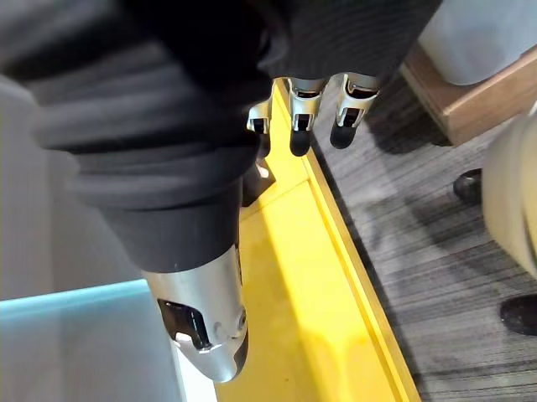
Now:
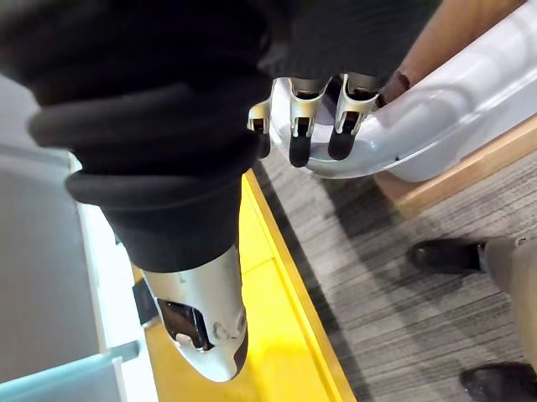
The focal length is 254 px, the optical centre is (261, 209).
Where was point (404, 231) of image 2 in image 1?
[451, 160]
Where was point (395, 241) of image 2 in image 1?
[440, 171]
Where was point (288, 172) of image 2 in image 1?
[327, 109]
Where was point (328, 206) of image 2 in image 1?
[368, 140]
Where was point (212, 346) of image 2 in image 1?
on the gripper
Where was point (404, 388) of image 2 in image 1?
[434, 316]
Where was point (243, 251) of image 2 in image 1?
[279, 175]
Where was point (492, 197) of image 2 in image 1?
out of view
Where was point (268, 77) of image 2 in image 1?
on the gripper
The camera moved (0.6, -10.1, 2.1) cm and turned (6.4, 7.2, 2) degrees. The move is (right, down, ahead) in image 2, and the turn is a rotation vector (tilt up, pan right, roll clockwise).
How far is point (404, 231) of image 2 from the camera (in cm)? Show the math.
Same point in image 1: (451, 160)
Lens distortion: small
With the camera's turn undone = (451, 160) rotated by (-6.4, -7.2, -2) degrees = (402, 186)
Parallax in y = 186 - 231 = -45 px
Pixels from centre = 186 - 209 = -23 px
Depth = (focal length * move down - pixels from centre * move ahead) / parallax = (254 * (-10.1) - (-23) * 2.1) / (-45) = (-2565.4 - (-48.3)) / (-45) = -2517.1 / (-45) = 55.9 cm
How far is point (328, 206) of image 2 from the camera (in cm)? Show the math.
Same point in image 1: (368, 140)
Lens distortion: small
With the camera's turn undone = (368, 140) rotated by (-6.4, -7.2, -2) degrees = (328, 169)
Parallax in y = 169 - 206 = -37 px
Pixels from centre = 169 - 209 = -40 px
Depth = (focal length * move down - pixels from centre * move ahead) / parallax = (254 * (-10.1) - (-40) * 2.1) / (-37) = (-2565.4 - (-84)) / (-37) = -2481.4 / (-37) = 67.1 cm
